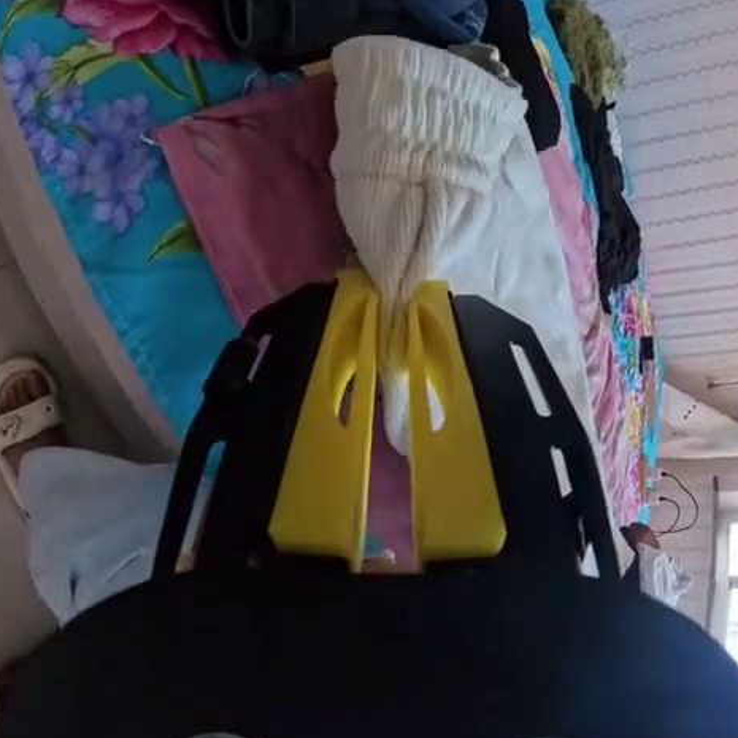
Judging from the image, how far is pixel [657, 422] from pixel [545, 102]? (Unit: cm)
189.3 centimetres
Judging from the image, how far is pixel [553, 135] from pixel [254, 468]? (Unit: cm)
70.0 centimetres
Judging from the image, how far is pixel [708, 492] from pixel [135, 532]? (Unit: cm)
277.8 centimetres
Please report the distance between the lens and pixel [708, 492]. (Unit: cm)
204.9 centimetres
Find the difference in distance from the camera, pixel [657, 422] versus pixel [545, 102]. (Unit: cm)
135.3 centimetres
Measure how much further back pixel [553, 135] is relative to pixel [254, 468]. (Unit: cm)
51.0 centimetres
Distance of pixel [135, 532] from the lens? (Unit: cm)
24.1 centimetres
